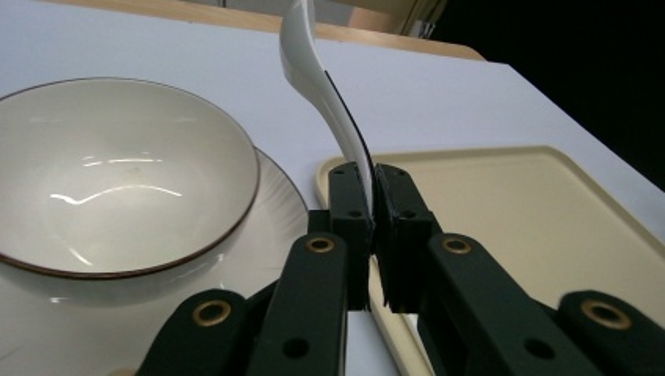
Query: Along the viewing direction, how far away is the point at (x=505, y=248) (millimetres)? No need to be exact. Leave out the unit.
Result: 299
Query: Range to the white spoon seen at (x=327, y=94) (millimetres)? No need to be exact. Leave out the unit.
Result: 111
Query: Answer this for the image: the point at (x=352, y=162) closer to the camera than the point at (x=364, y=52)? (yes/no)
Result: yes
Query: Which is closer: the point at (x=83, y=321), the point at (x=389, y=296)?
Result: point at (x=389, y=296)
